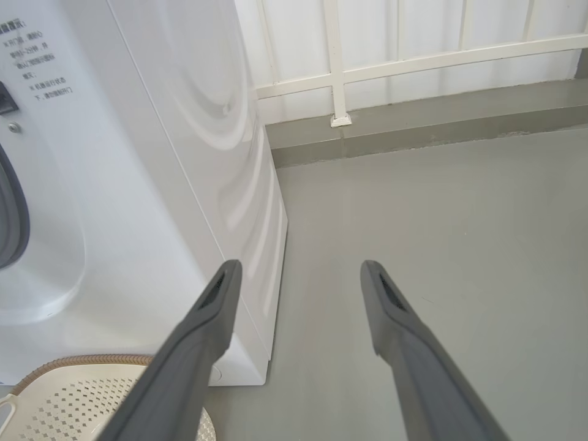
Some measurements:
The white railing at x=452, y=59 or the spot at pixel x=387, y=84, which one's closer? The white railing at x=452, y=59 is nearer.
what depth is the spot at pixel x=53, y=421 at Close to 16.4 inches.
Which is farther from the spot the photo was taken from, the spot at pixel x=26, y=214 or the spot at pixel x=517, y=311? The spot at pixel x=517, y=311 sits farther back.
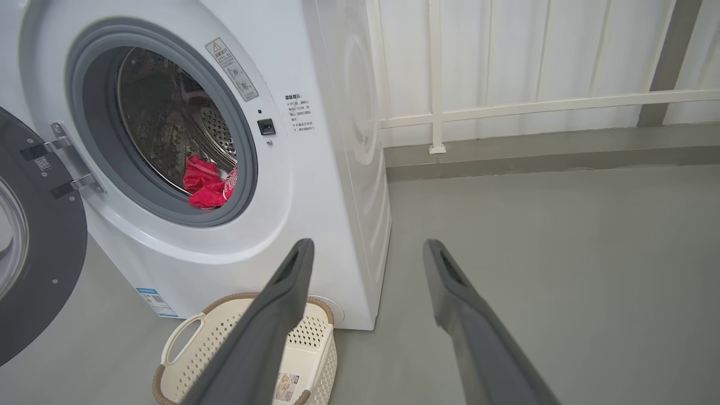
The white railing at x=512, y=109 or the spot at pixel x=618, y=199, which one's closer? The spot at pixel x=618, y=199 is nearer.
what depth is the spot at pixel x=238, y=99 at Close to 15.1 inches.
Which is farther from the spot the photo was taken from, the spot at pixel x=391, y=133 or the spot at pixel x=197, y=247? The spot at pixel x=391, y=133 sits farther back.
